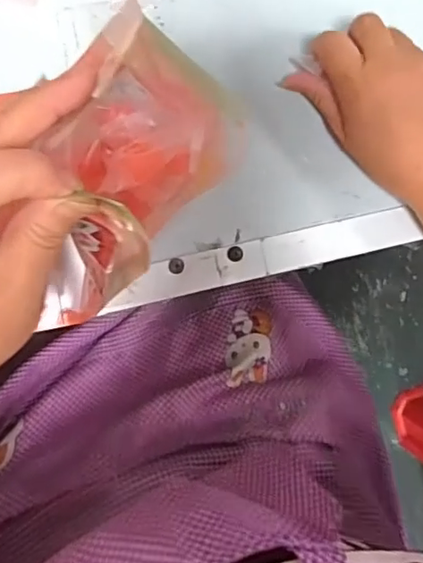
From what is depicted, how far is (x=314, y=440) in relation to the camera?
1.326 feet

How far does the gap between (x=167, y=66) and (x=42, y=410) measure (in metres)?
0.300

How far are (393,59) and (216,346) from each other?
0.786 ft

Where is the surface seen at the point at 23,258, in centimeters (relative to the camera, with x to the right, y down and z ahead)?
(-7.2, -1.0, 21.5)

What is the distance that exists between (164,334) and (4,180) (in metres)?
0.284

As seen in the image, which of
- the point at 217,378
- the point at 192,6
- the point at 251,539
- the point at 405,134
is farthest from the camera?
the point at 217,378

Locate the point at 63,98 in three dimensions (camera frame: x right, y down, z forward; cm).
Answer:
(-5.8, -7.1, 20.8)

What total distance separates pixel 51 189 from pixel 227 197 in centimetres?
18.5

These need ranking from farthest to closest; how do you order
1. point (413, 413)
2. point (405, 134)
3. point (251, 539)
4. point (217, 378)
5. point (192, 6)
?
point (413, 413) → point (217, 378) → point (192, 6) → point (405, 134) → point (251, 539)

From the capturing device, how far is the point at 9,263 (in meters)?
0.215

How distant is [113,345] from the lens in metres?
0.461

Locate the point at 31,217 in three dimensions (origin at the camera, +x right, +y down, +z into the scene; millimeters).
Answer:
(-68, -25, 211)

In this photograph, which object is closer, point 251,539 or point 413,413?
point 251,539

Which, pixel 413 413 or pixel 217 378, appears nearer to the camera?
pixel 217 378

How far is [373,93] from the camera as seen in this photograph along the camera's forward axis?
312mm

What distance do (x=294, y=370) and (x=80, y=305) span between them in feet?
0.578

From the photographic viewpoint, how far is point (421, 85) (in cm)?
30.5

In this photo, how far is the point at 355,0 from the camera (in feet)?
1.201

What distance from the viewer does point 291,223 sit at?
0.370 metres

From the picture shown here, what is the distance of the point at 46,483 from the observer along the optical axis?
38.8 cm

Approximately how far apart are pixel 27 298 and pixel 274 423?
0.238m

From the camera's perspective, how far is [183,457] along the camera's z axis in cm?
37.3
